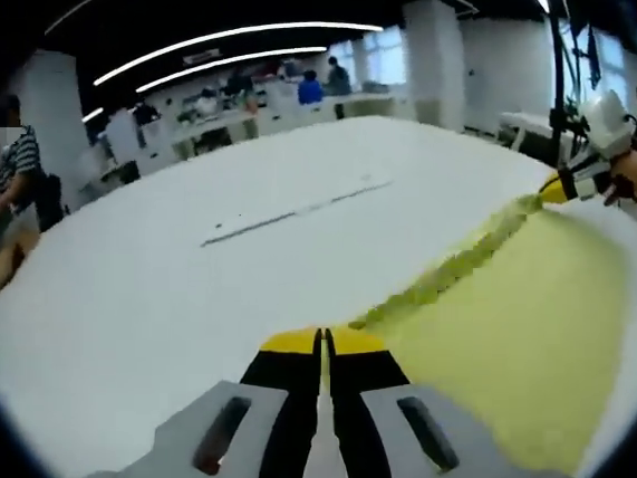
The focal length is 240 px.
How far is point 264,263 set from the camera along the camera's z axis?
0.230 meters

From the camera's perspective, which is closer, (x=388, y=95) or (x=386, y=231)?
(x=386, y=231)

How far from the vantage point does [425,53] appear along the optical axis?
2851 millimetres

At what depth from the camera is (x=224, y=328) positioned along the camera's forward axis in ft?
0.550

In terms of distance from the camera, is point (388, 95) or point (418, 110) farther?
point (418, 110)

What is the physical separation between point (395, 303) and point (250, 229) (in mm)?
198

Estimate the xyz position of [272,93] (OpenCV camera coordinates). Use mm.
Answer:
(-469, -1459, 2032)

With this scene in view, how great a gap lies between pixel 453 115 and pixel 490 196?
4144mm

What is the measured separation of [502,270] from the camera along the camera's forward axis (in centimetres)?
16.1

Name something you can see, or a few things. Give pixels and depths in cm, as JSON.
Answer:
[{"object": "pale yellow garment", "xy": [513, 333], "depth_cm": 11.7}, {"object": "white table", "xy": [156, 277], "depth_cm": 22.5}]

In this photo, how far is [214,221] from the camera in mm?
311

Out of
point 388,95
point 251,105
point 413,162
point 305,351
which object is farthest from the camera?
point 388,95

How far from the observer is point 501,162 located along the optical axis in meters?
0.386

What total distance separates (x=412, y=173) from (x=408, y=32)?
15.385 feet

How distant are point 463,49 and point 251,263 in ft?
17.334

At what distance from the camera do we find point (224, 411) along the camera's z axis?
1.97 inches

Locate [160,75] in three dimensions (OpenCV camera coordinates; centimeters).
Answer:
(-362.5, -361.7, 346.4)

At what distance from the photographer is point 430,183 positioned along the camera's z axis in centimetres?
32.8
